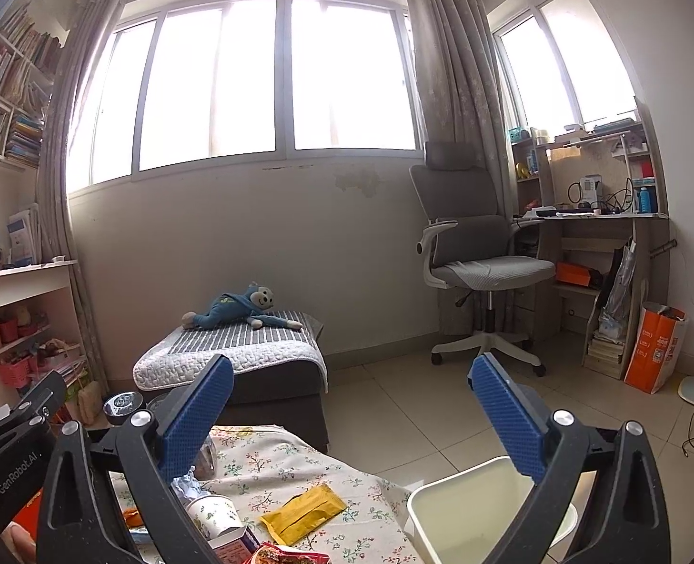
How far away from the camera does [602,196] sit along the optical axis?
41.24 inches

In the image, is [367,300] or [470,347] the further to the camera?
[367,300]

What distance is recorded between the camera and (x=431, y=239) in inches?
49.43

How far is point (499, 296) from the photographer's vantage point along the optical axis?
145.7 cm

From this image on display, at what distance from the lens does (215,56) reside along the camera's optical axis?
43.23 inches

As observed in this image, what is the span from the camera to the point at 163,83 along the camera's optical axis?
104.4 centimetres

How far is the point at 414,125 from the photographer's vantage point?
1441mm

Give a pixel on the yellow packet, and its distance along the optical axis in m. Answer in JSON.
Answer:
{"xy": [303, 506], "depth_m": 0.347}

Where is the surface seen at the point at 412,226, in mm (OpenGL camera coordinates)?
(334, 284, -1470)

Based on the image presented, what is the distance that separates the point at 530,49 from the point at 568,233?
4.372ft

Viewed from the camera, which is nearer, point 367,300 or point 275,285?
point 275,285

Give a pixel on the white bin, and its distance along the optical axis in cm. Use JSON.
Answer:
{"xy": [456, 501], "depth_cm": 38.7}

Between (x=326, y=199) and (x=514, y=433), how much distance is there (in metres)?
1.347

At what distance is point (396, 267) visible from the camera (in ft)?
4.839

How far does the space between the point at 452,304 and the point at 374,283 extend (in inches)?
17.30

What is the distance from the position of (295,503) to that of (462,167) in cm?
156.5

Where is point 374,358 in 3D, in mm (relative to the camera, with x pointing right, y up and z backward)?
(141, -398, -1487)

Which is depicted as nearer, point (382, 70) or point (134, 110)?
point (134, 110)

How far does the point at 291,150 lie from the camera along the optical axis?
49.96 inches
